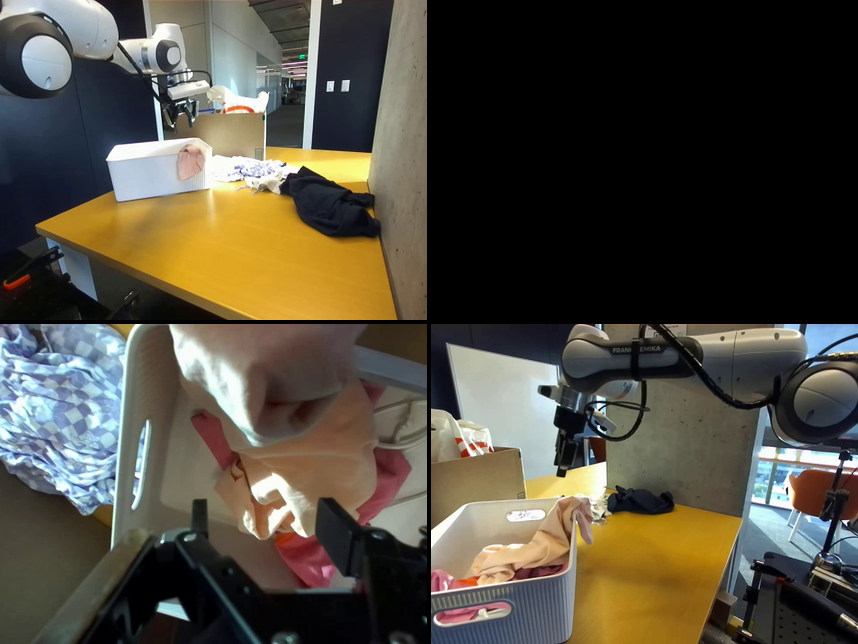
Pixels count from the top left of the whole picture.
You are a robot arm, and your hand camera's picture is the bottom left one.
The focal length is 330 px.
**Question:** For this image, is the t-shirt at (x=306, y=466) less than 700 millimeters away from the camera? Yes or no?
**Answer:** yes

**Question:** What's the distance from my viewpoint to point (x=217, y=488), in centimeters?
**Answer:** 40.2 centimeters

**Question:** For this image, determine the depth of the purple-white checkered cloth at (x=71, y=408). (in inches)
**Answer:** 14.5 inches

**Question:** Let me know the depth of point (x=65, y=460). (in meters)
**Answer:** 0.411 meters

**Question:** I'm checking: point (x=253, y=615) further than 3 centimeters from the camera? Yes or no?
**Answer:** yes

